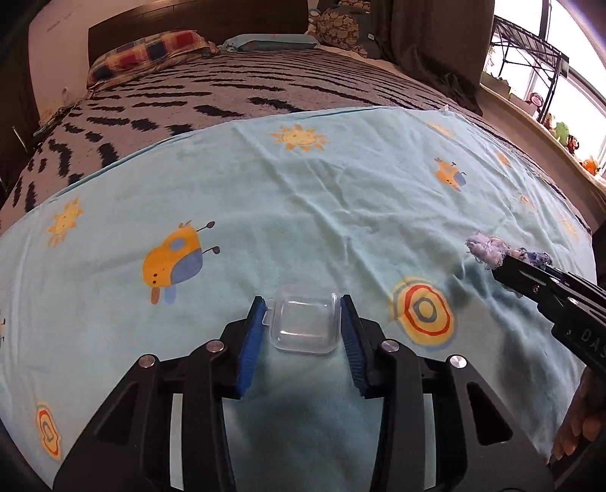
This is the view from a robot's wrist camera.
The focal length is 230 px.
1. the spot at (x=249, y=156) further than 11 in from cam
no
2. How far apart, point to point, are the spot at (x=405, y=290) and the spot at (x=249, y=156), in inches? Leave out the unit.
7.1
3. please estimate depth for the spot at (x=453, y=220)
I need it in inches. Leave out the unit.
6.9
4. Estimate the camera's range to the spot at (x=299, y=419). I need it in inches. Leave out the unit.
3.6
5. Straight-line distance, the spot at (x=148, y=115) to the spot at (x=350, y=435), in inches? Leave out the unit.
20.4
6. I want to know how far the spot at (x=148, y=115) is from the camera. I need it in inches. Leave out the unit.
12.5
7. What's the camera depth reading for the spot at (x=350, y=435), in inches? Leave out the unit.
3.3
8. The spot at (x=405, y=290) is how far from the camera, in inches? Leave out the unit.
5.3
